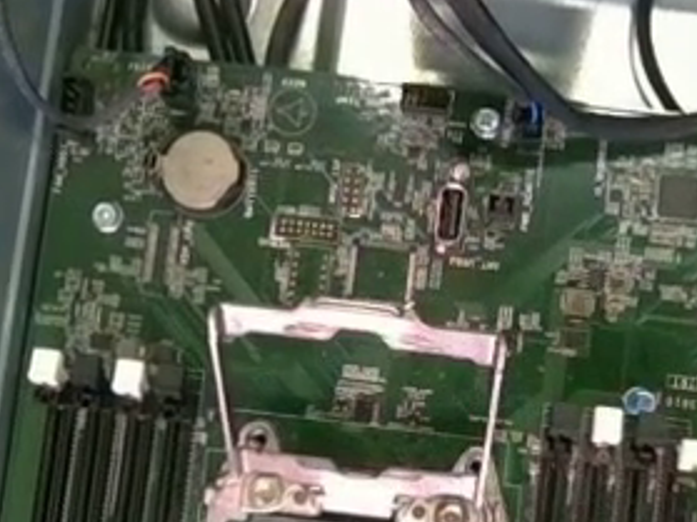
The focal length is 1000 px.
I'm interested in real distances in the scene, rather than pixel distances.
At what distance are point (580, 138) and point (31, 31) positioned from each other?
139 mm

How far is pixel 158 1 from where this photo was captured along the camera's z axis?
0.945ft

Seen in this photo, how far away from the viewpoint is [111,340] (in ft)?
0.850

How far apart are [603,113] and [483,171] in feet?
0.128

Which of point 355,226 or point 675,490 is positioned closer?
point 675,490

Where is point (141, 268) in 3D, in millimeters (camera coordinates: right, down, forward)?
(-53, 2, 261)

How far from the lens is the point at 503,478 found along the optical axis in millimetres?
244

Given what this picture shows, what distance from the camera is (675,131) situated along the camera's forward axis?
24.3 cm

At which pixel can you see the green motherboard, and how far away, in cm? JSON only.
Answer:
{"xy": [650, 330], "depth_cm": 24.5}

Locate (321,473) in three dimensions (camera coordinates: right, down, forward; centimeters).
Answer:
(-0.6, 5.2, 24.3)

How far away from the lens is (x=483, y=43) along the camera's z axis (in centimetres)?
21.3

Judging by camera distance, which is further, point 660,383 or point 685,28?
point 685,28

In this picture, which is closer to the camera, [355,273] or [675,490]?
[675,490]

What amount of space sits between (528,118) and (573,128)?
17mm

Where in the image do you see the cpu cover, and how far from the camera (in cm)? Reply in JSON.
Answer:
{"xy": [370, 333], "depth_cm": 25.3}

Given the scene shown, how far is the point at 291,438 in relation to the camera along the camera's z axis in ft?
0.824

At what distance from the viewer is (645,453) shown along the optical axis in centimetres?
23.2

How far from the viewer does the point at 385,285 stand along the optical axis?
0.834 ft

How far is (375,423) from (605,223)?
7.8cm
